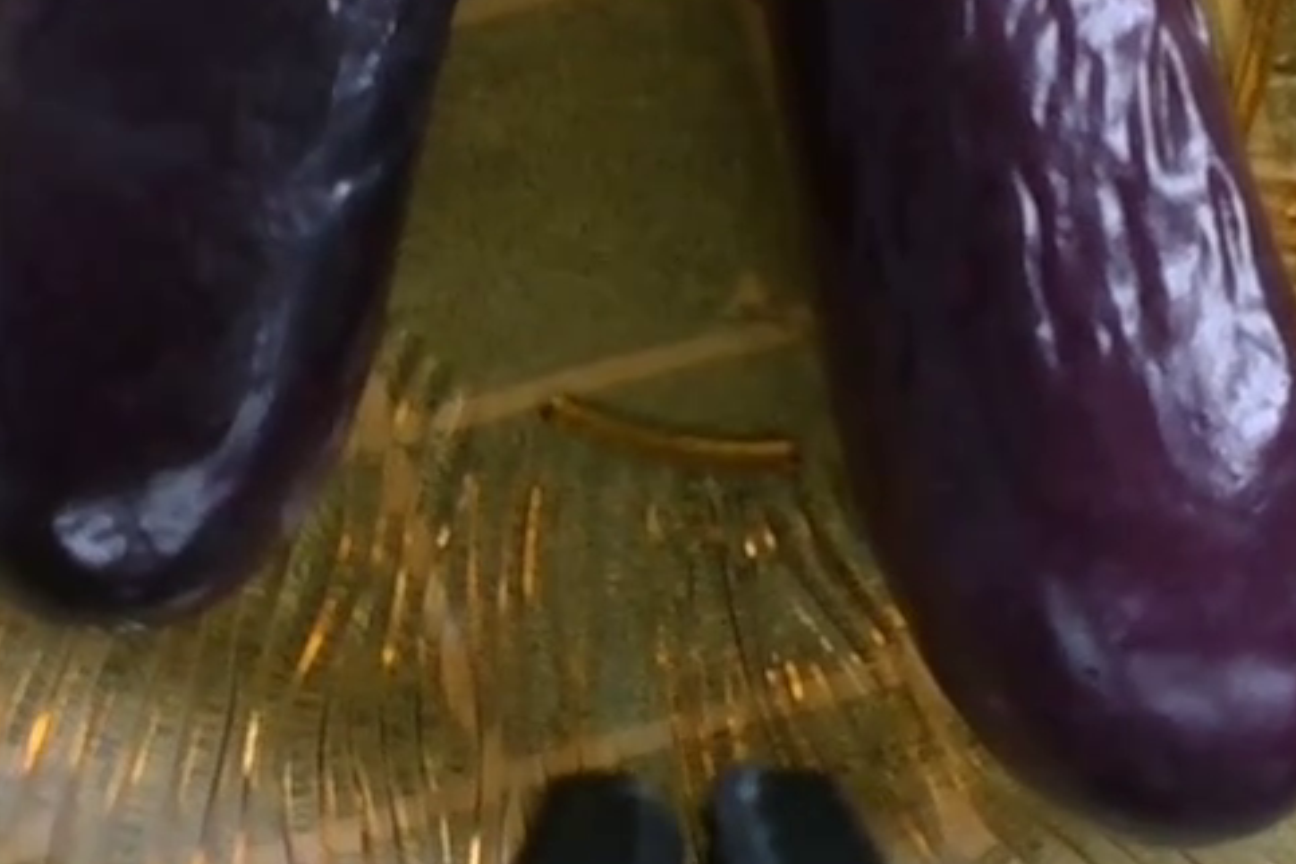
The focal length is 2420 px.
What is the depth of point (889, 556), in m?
0.23
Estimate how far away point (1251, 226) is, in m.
0.21
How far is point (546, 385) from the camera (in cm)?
24.7
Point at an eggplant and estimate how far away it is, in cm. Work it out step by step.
Location: (1093, 436)
Endpoints: (795, 155), (1208, 41)
Size in pixels = √((1208 - 795)² + (155 - 41)²) = 428 px
Physical size ≈ 3.7 cm
Depth = focal length × physical size / size in pixels = 2420 × 3.7 / 428 = 20.9 cm
